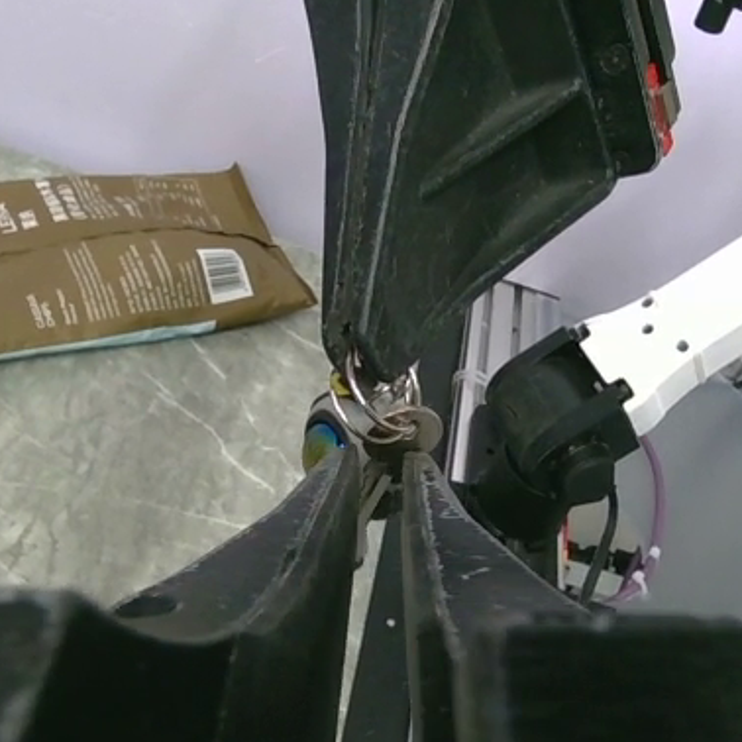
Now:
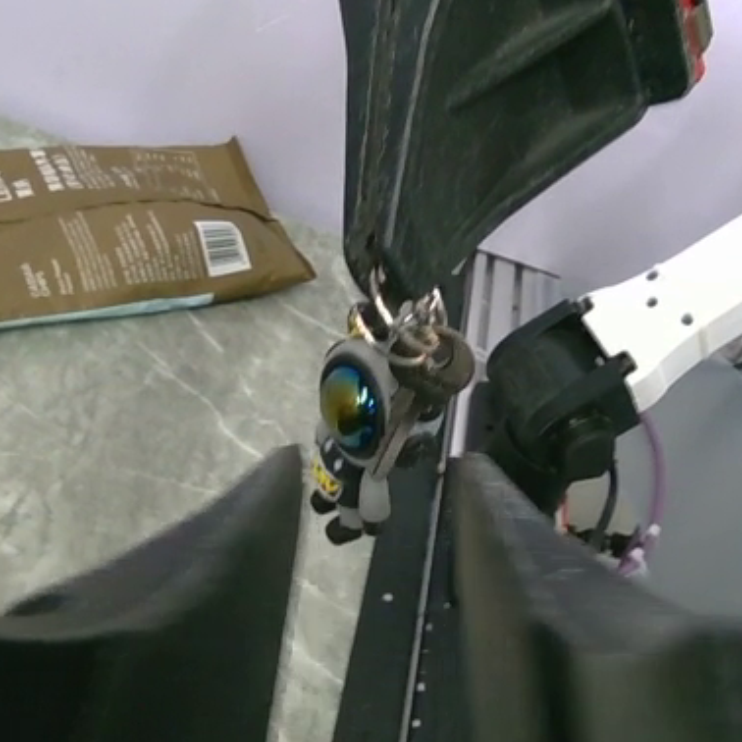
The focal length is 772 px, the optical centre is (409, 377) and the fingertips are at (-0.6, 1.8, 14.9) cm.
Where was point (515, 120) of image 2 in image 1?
[488, 199]
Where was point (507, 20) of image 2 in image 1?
[480, 103]
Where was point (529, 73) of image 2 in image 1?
[501, 154]
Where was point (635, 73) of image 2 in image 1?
[604, 148]
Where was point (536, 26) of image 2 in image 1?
[510, 106]
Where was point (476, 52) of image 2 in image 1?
[449, 138]
